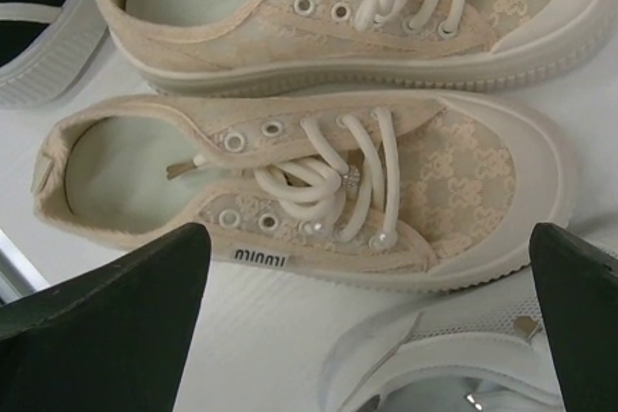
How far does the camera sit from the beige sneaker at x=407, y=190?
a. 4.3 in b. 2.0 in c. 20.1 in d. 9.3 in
d. 9.3 in
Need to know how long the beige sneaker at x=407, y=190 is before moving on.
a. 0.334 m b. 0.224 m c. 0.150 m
b. 0.224 m
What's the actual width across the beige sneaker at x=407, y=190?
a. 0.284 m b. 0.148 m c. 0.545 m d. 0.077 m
d. 0.077 m
